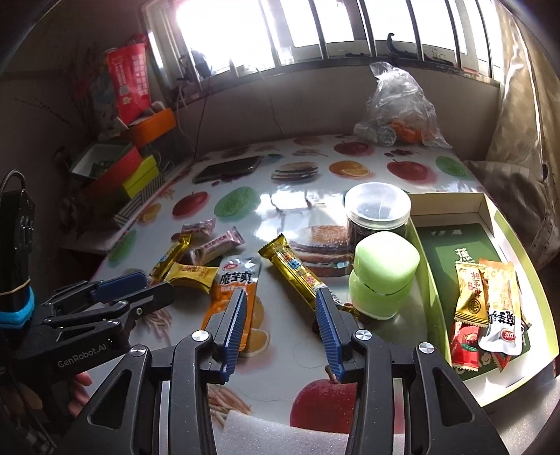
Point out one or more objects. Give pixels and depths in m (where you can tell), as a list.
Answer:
- gold bar (298, 273): 0.203 m
- green box (532, 291)

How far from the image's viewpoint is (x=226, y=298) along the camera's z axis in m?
0.219

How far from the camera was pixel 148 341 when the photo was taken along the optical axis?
20.4 cm

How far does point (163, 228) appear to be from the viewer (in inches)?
14.85

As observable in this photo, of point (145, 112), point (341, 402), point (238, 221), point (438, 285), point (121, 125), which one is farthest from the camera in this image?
point (145, 112)

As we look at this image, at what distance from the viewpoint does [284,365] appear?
0.163m

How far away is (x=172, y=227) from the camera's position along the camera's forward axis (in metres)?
0.370

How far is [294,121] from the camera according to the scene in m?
0.574

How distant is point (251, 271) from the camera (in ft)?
0.801

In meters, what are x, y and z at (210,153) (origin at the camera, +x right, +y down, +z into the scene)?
(-0.228, -0.284, 0.656)

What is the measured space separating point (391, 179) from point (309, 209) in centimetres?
15.7

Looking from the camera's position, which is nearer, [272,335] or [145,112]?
[272,335]

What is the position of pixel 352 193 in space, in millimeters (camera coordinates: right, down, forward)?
(78, -47, 216)

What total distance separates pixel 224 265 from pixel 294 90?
52.9 centimetres

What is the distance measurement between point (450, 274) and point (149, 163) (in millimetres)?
714

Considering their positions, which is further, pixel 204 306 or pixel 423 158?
pixel 423 158

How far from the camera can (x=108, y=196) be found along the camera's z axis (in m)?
0.473

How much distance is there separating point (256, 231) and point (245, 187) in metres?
0.143
